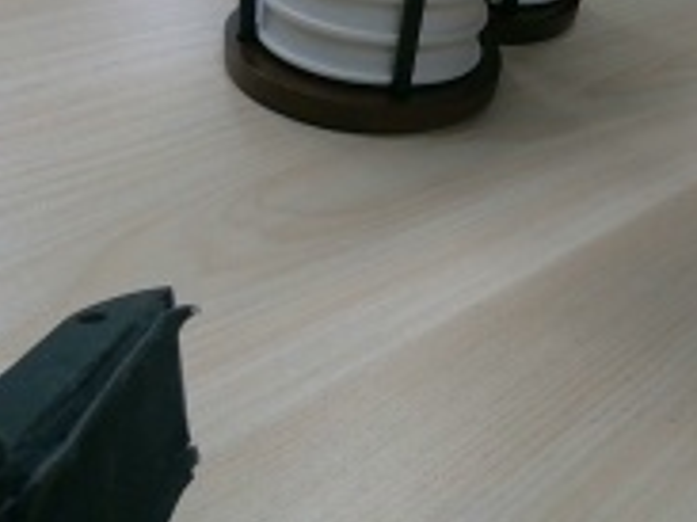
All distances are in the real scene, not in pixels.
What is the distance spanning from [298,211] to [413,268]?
41mm

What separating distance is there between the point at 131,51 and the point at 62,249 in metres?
0.120

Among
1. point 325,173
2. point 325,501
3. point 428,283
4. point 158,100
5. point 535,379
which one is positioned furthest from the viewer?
point 158,100

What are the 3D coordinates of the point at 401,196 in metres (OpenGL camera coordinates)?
(0.018, 0.021, -0.264)

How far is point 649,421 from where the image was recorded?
0.647 ft

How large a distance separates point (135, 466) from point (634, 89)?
30.5 cm

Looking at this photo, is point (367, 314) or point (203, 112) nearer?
point (367, 314)

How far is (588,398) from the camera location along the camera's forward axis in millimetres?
202

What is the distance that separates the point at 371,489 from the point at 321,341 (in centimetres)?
4.6

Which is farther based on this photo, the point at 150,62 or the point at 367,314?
the point at 150,62

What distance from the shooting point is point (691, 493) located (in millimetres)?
181

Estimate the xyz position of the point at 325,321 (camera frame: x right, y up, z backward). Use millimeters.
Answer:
(-5, -16, -216)

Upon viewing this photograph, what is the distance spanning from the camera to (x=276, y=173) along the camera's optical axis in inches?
10.51

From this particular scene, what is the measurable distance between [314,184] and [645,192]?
0.114 metres

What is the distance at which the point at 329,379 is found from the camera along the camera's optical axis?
20.1cm

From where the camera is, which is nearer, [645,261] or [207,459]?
[207,459]

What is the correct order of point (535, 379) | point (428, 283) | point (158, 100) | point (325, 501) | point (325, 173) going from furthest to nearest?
1. point (158, 100)
2. point (325, 173)
3. point (428, 283)
4. point (535, 379)
5. point (325, 501)

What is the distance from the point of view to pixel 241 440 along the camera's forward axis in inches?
7.27

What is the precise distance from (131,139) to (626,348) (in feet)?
0.550

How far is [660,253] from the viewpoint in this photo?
0.827 feet

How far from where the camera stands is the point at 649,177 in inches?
11.28

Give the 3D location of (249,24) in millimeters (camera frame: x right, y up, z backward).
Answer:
(-35, 85, -303)

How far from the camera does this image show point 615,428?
0.638 feet
